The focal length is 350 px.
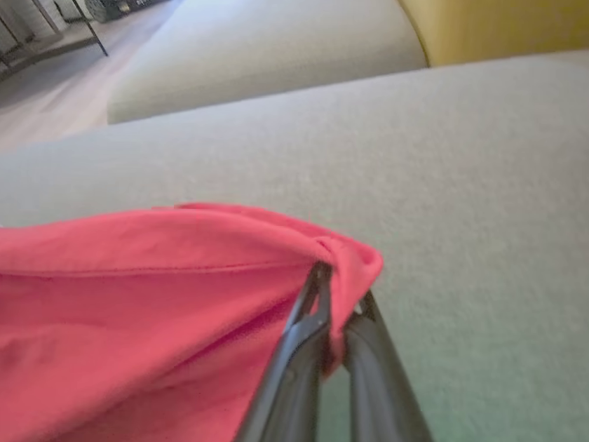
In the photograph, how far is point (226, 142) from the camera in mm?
331

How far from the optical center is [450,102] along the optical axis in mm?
293

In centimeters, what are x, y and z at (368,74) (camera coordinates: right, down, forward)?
(11.7, -23.1, 54.7)

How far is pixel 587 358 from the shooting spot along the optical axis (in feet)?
0.443

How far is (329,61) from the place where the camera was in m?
0.549

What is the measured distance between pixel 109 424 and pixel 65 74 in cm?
246.4

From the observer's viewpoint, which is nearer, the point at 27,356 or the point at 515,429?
the point at 515,429

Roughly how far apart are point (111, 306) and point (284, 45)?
0.526 metres

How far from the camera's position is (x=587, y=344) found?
13.8cm

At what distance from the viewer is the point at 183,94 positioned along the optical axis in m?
0.596

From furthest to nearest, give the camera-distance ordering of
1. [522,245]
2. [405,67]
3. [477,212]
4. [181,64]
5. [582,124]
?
1. [181,64]
2. [405,67]
3. [582,124]
4. [477,212]
5. [522,245]

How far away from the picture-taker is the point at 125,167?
1.131ft

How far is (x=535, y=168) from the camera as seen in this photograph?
214 millimetres

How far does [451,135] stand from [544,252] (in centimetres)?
11.9

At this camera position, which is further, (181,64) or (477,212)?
(181,64)

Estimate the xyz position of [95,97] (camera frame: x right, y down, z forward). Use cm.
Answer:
(-91.7, -57.0, 171.6)

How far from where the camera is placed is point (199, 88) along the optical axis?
590 mm

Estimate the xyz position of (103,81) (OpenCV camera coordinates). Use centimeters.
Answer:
(-94.5, -69.4, 184.7)

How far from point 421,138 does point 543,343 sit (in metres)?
0.170

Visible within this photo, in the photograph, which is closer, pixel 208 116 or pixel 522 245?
pixel 522 245

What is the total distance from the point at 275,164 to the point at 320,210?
71 mm

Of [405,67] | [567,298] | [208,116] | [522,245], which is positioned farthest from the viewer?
[405,67]

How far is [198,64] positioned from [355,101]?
0.377 m
